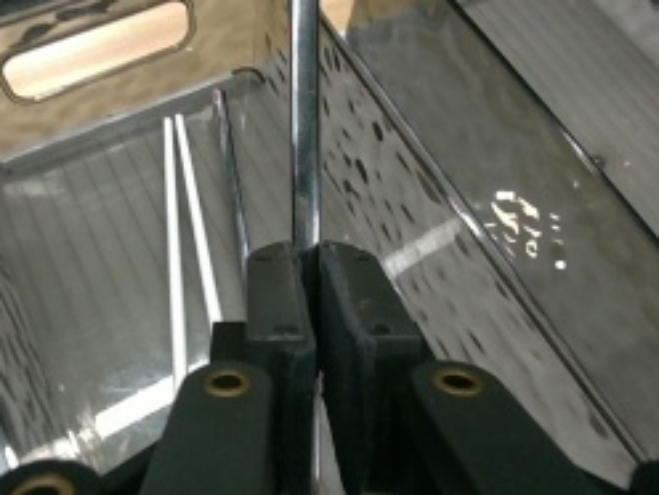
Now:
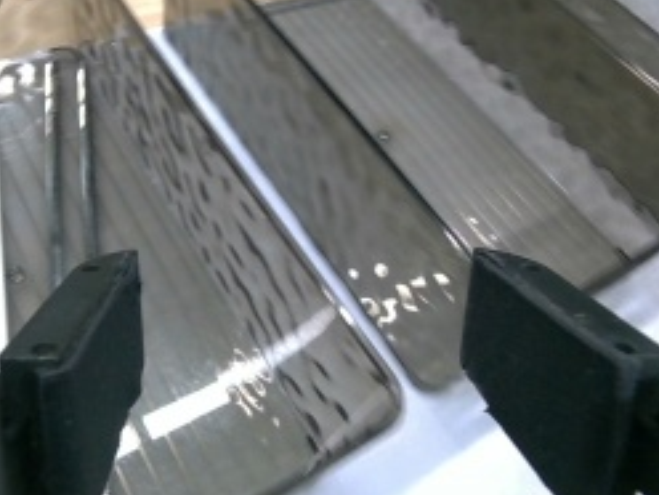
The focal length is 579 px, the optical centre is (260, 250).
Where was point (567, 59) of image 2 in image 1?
out of view
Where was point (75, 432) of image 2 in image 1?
on the gripper
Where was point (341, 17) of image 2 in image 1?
[537, 5]
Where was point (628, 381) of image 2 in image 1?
on the gripper
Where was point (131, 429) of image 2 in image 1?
out of view
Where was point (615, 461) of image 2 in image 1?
on the gripper
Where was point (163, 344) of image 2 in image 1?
hidden
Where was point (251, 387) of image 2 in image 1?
hidden
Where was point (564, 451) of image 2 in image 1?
on the gripper
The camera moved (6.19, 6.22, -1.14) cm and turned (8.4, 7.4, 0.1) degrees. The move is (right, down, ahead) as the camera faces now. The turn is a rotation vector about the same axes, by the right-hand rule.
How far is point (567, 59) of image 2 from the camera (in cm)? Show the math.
In image 1: out of view, so can't triangulate
Depth: about 28.8 cm
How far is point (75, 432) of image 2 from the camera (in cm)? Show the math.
In image 1: it moves with the camera, so can't triangulate
Depth: about 7.0 cm
